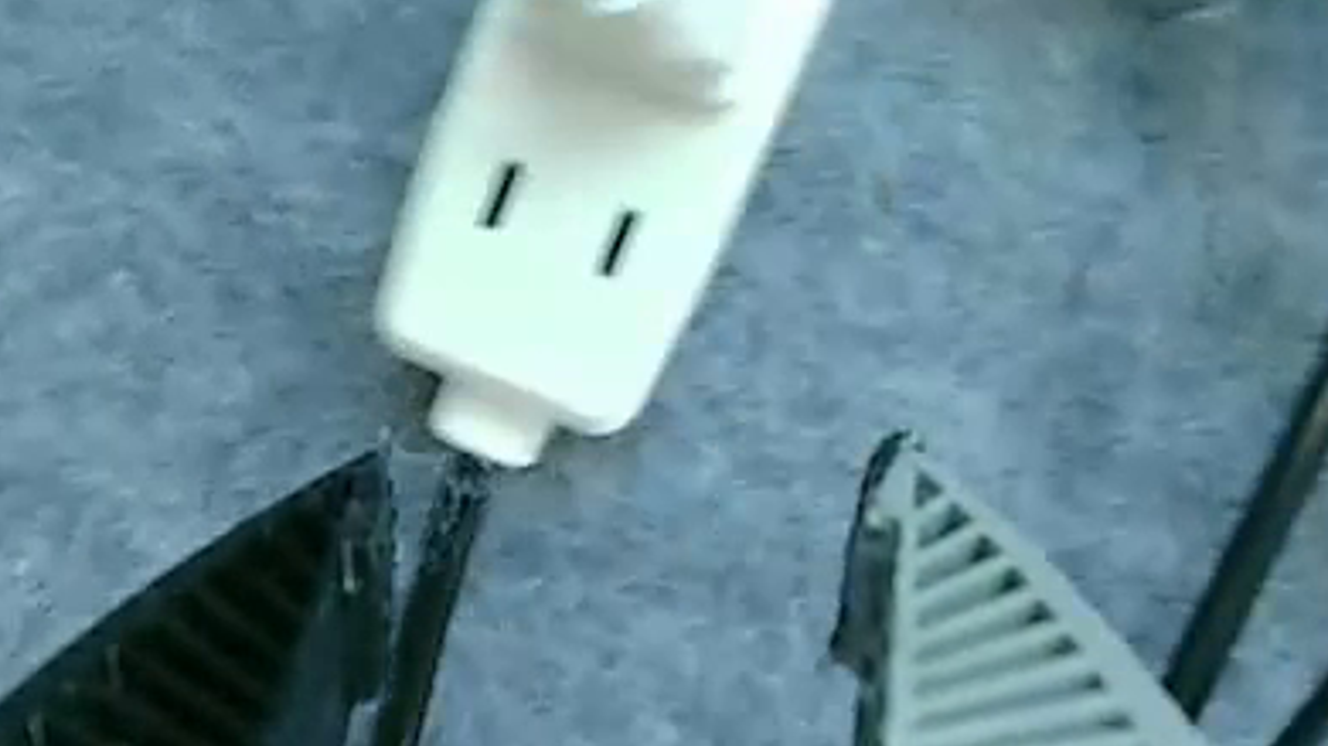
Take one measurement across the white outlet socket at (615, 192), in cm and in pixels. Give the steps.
True size ≈ 2.9 cm
Endpoints: (434, 117), (726, 239)
Size in pixels = √((726 - 434)² + (239 - 117)²) = 316 px
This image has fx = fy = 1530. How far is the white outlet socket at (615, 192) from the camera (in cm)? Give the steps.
Distance from the camera = focal length × true size / size in pixels = 1530 × 2.9 / 316 = 14.0 cm
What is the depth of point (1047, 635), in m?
0.104
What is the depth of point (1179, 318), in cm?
14.7
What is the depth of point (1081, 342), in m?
0.149
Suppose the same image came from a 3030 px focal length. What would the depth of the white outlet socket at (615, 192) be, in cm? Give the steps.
Distance from the camera = focal length × true size / size in pixels = 3030 × 2.9 / 316 = 27.8 cm
